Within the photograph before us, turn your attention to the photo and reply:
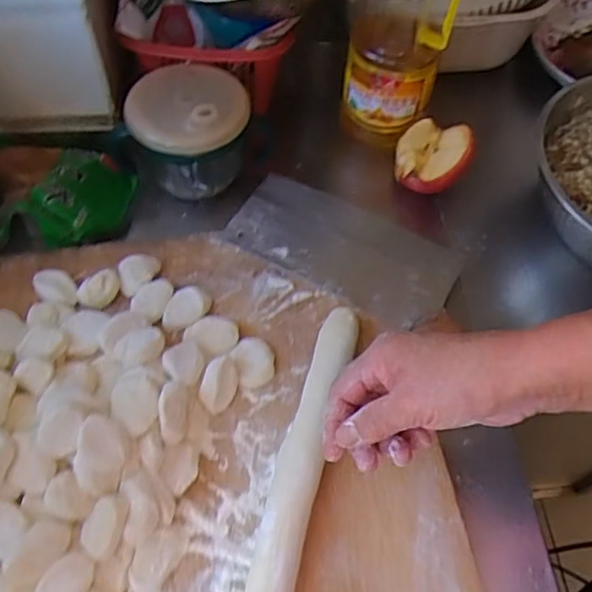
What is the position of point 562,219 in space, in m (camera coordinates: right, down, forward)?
(0.226, -0.064, 0.523)

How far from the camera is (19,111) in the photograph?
55.3cm

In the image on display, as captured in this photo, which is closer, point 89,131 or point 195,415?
point 195,415

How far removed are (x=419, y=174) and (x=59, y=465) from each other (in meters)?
0.387

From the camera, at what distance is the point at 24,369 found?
0.428 m

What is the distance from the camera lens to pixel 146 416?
417 mm

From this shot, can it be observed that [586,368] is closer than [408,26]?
Yes

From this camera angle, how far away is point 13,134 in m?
0.560

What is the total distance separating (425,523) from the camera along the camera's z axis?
42.3cm

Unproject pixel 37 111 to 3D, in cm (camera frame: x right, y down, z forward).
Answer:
(-23.7, -16.9, 55.6)

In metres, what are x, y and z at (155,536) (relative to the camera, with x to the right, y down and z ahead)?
(-0.090, 0.155, 0.396)

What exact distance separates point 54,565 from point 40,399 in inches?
4.45

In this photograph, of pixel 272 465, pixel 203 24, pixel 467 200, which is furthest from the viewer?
pixel 467 200

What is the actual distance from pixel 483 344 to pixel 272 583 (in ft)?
0.629

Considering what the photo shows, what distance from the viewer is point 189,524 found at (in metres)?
0.414

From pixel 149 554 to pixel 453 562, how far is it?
0.656 ft

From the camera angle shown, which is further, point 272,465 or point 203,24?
point 203,24

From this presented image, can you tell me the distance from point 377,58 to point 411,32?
0.097 meters

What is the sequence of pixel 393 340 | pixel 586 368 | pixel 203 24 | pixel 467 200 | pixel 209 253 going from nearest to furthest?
pixel 586 368 < pixel 393 340 < pixel 209 253 < pixel 203 24 < pixel 467 200

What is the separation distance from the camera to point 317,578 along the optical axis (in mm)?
402

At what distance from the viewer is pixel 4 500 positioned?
397mm

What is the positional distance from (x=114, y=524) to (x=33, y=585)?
0.056m

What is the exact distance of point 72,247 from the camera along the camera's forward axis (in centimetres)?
53.2
